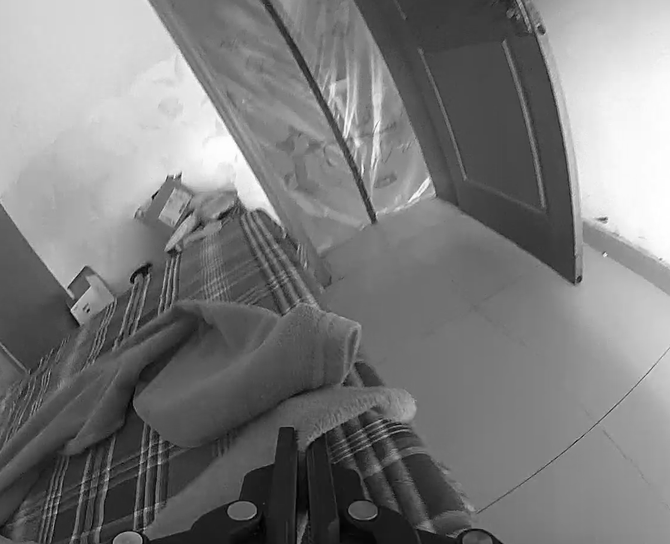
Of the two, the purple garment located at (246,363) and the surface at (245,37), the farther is the surface at (245,37).
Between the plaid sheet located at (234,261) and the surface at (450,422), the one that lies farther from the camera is the surface at (450,422).
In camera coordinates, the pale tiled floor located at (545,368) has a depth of 927 mm.
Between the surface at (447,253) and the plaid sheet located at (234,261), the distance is 1283 mm.
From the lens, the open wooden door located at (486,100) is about 1150 mm away.
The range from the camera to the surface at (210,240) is 582 mm.
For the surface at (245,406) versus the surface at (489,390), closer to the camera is the surface at (245,406).
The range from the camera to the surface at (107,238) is 1305 mm.
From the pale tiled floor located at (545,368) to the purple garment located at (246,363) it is 1017 mm.
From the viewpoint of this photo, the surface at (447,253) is 1576 mm away.
